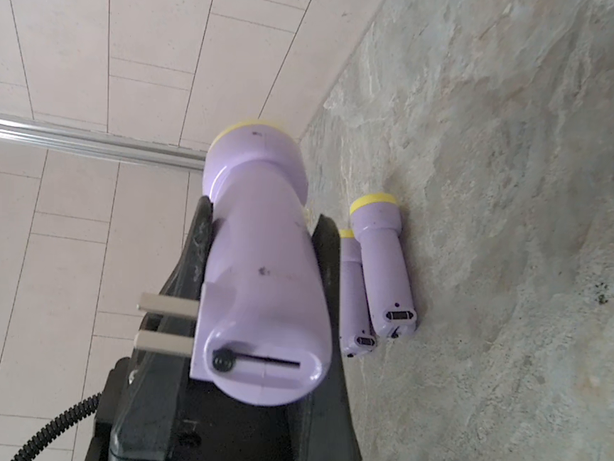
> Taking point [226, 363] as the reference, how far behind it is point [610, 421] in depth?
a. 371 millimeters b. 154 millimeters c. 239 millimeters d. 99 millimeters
b
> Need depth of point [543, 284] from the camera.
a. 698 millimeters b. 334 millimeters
b
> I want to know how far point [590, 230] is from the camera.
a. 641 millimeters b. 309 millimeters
b
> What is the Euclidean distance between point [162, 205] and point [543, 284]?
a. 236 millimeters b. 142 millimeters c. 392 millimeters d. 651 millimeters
d
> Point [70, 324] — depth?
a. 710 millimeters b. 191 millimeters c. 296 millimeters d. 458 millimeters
a
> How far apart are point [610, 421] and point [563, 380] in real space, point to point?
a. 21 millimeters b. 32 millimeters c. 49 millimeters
b
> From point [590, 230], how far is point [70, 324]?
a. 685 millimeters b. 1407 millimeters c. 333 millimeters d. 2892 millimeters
a
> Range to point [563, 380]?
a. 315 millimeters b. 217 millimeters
a
